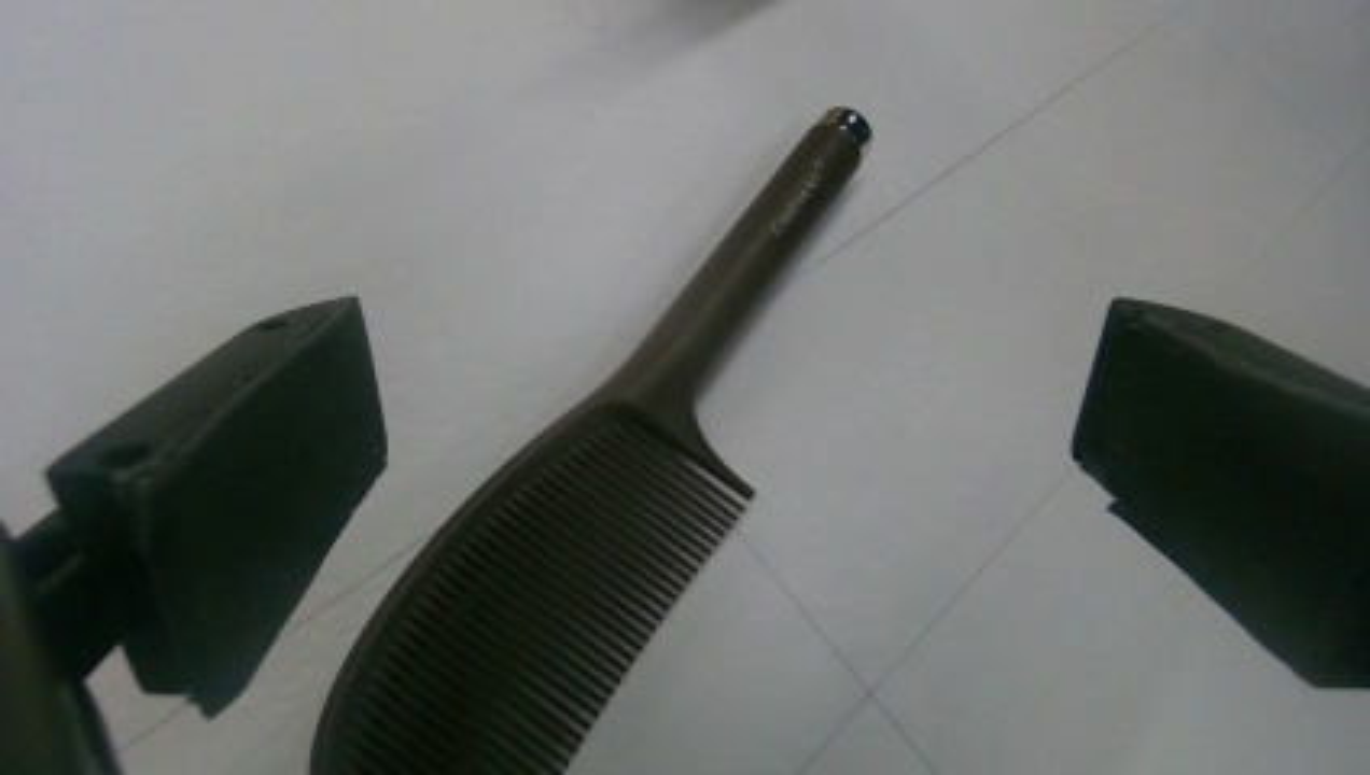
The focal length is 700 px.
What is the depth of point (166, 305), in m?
0.17
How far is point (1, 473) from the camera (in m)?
0.15
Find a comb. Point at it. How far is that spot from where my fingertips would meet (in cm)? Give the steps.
Where the fingertips would meet: at (716, 357), depth ≈ 10.8 cm
Comb: at (531, 602), depth ≈ 15.2 cm
Ahead = object depth - fingertip depth = 15.2 - 10.8 = 4.4 cm
Right of the fingertips ≈ -3.8 cm
Down from the fingertips ≈ 5.1 cm
Total distance = √(ahead² + right² + down²) = √(4.4² + (-3.8)² + 5.1²) = 7.7 cm
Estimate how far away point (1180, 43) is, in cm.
28.9
